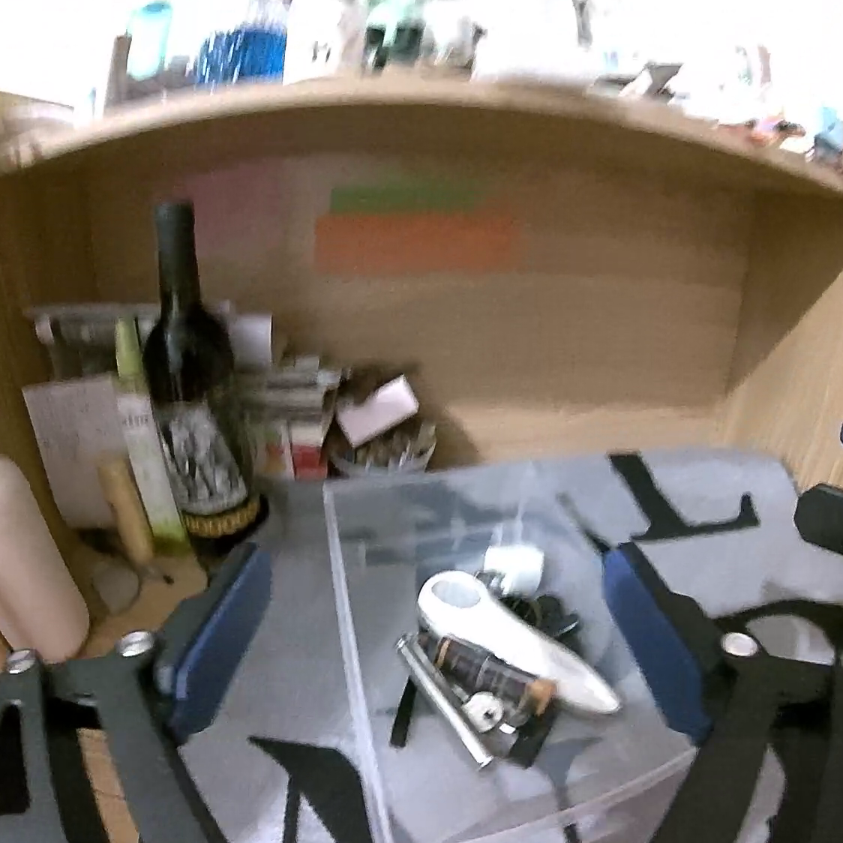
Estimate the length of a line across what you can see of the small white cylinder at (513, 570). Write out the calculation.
Actual span ≈ 4.7 cm
Opposite edges: (480, 570), (543, 570)
Span in the image = 543 - 480 = 63 px
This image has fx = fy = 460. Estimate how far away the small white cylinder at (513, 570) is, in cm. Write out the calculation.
Distance from the camera = focal length × actual span / span in the image = 460 × 4.7 / 63 = 34.3 cm
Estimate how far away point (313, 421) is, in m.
0.395
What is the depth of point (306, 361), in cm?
42.8
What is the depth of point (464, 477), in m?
0.350
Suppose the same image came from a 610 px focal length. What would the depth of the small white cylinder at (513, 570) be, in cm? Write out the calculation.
Distance from the camera = focal length × actual span / span in the image = 610 × 4.7 / 63 = 45.5 cm
